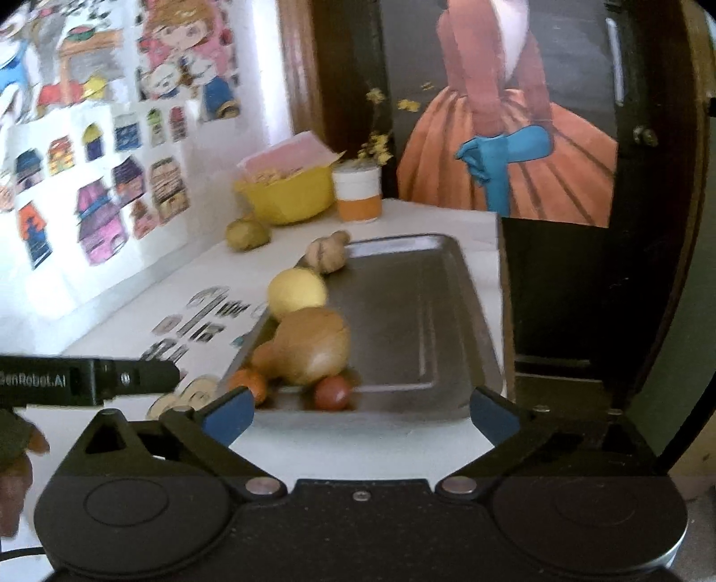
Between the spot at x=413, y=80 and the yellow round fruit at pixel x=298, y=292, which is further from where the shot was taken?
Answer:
the spot at x=413, y=80
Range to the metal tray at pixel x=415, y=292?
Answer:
~340 mm
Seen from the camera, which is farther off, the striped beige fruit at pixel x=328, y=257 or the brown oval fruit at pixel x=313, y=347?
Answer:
the striped beige fruit
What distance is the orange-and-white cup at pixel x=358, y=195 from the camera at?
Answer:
~544 mm
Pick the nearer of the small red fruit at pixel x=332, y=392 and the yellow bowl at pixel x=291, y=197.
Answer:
the small red fruit
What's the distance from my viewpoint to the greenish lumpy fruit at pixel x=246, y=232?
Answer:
~502 mm
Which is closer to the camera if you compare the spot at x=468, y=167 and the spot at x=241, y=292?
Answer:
the spot at x=241, y=292
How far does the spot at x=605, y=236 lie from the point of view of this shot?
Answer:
~729 mm
